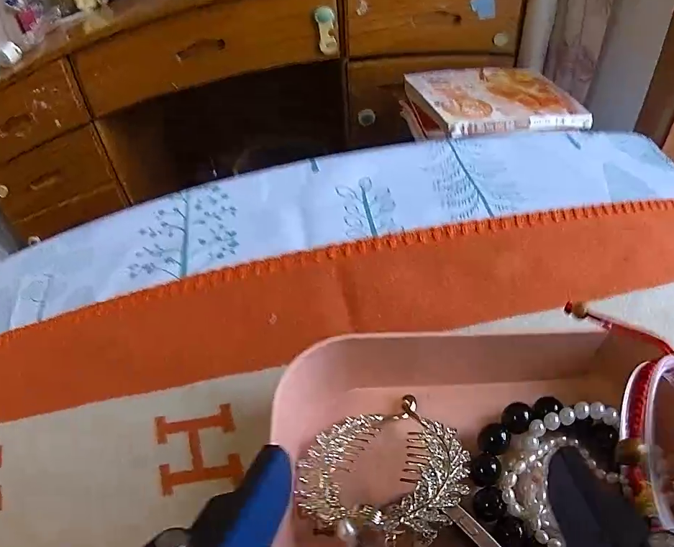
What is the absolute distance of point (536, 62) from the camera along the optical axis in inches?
29.31

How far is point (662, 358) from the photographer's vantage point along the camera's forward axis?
136mm

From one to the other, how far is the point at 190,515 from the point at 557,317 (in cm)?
21.7

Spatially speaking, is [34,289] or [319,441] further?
[34,289]

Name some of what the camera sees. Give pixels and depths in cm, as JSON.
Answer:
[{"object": "book", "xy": [488, 100], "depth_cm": 57.8}, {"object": "pink tray", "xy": [301, 384], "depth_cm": 17.7}, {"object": "wooden desk", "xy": [244, 54], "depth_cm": 71.2}, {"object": "rhinestone leaf hair comb", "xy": [387, 486], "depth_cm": 15.6}]

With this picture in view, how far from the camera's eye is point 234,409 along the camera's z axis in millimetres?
212

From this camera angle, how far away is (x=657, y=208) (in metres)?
0.28

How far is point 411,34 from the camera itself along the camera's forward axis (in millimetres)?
713

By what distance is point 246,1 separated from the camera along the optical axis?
63.7cm

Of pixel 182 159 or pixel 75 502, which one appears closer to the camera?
pixel 75 502

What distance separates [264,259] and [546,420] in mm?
186

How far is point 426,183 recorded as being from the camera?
0.31m

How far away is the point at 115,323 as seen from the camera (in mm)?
259

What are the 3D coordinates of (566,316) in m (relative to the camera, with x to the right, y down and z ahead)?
(0.127, 0.022, 0.222)

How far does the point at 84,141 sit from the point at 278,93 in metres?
0.41

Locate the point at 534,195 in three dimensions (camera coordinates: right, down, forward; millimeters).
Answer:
(138, -60, 292)

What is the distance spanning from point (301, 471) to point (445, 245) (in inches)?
6.25

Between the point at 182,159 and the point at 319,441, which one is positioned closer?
the point at 319,441
